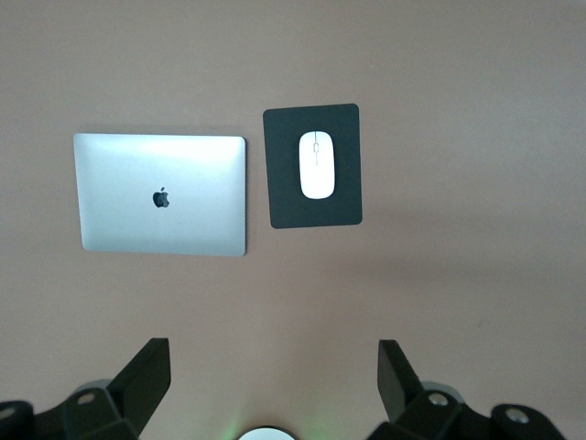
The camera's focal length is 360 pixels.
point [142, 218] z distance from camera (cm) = 64.3
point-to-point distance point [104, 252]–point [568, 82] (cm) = 86.4
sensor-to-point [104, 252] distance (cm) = 65.9
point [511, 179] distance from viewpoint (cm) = 61.6
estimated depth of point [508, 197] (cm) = 62.2
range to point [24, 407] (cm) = 10.6
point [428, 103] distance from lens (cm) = 59.8
